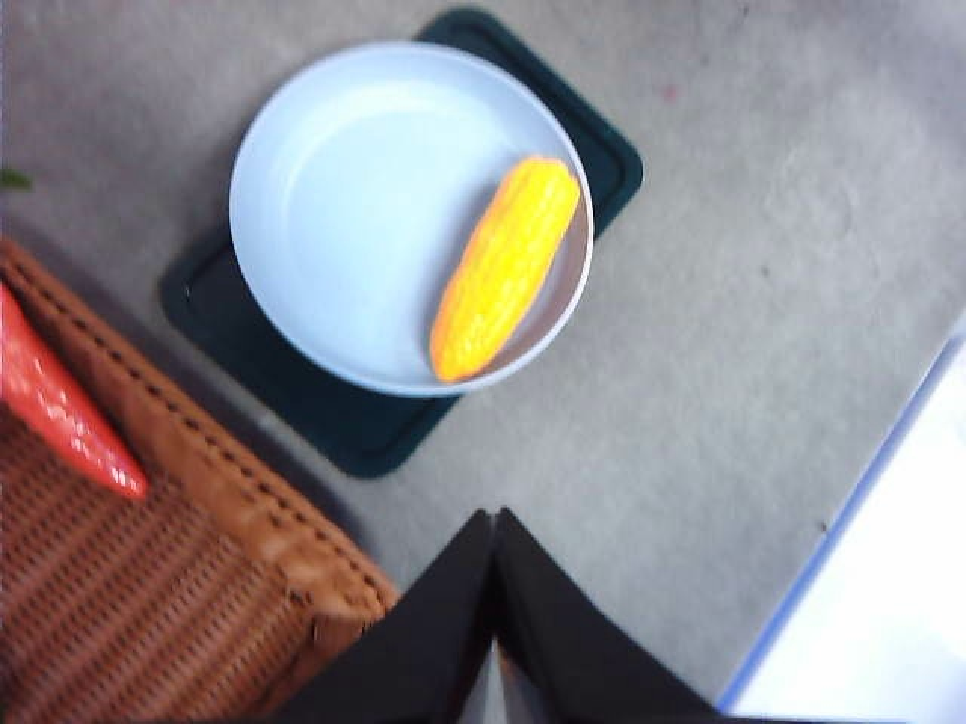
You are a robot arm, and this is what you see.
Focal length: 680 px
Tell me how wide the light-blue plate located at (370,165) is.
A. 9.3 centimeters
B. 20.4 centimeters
B
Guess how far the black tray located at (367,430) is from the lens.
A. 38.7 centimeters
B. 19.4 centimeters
A
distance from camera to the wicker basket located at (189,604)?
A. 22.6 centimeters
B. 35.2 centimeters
B
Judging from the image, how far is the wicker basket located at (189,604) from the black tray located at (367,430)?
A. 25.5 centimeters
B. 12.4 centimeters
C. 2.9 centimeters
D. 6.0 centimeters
B
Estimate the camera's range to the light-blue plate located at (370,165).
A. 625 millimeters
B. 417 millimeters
B
